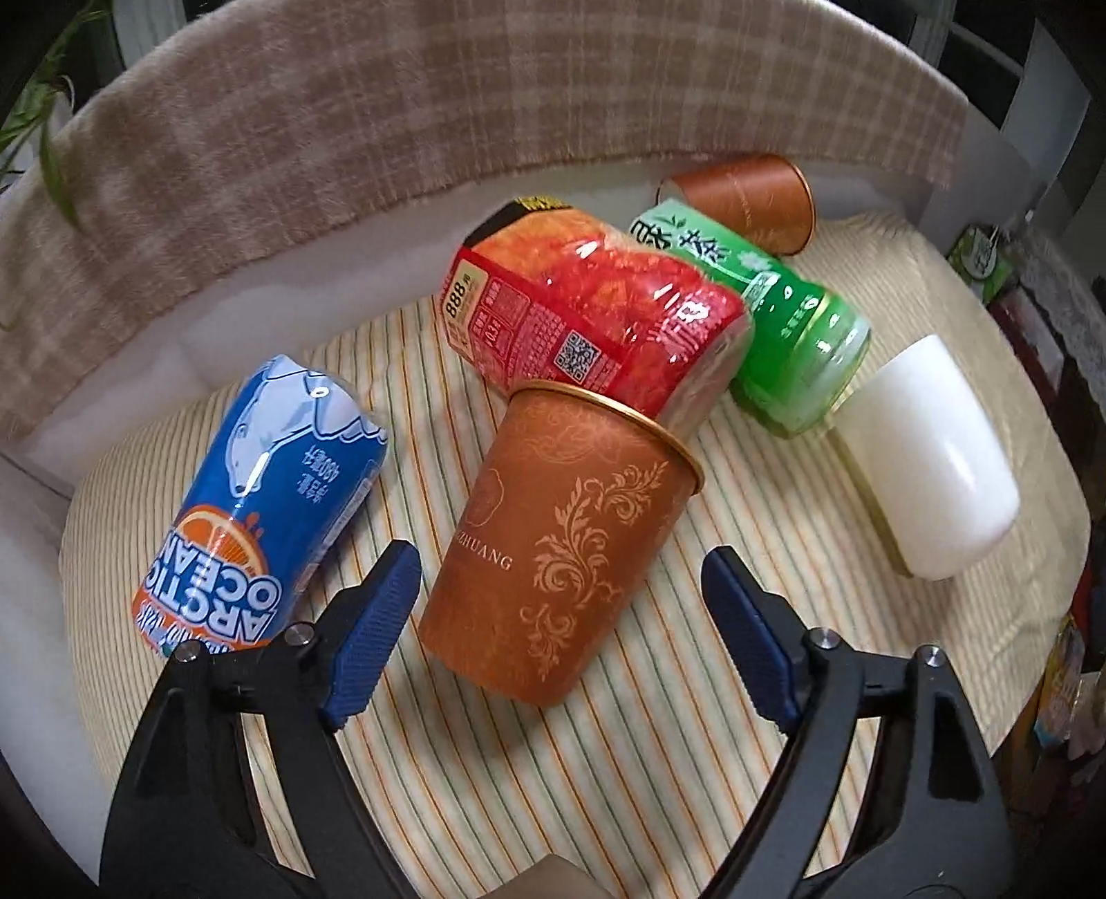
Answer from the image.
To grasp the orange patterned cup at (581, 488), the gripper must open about 6 cm.
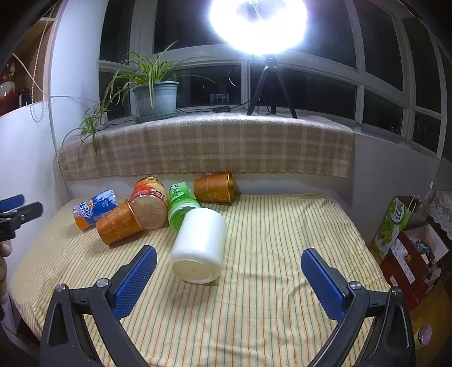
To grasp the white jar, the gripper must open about 7 cm.
